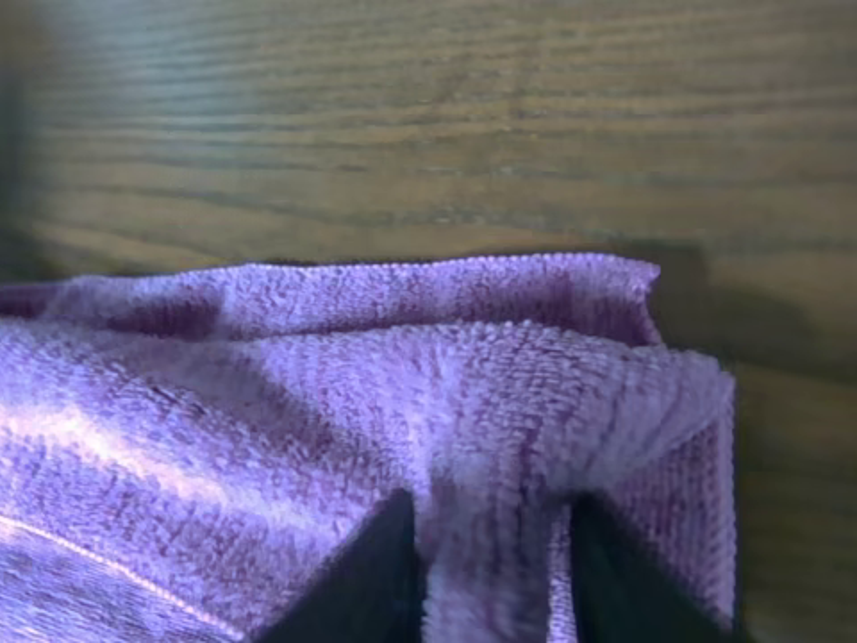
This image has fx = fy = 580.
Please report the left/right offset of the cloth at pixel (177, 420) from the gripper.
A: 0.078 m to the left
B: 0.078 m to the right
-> A
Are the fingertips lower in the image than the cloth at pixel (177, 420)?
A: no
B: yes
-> B
